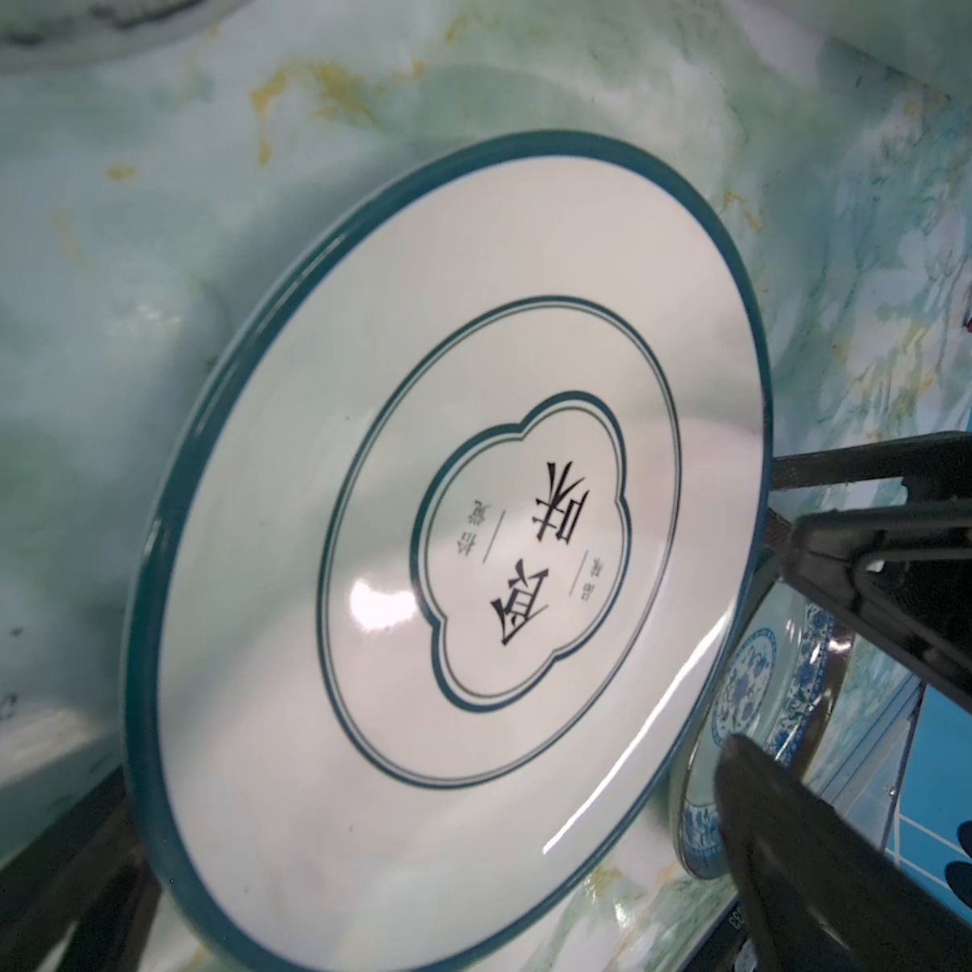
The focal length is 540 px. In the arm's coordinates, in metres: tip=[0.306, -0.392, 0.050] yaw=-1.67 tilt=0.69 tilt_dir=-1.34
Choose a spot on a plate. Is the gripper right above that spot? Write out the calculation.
Plate: at (442, 575)
Spot straight below the gripper: (365, 687)
Error right in the image ≈ 0.020 m
Error up in the image ≈ 0.018 m
Image right, in the arm's axes = (cos(yaw), sin(yaw)) = (cos(-1.67), sin(-1.67)) = (-0.099, -0.995)
Image up, in the arm's axes = (-sin(yaw), cos(yaw)) = (0.995, -0.099)
Move = error right × image right + error up × image up = 0.020 × (-0.099, -0.995) + 0.018 × (0.995, -0.099) = (0.016, -0.022) m
Target = tip + move = (0.306, -0.392) + (0.016, -0.022) = (0.322, -0.414) m
Length of the move = √(0.016² + (-0.022)²) = 0.027 m
Lined up (within 0.02 m)? 0.027 ≥ 0.02, so no
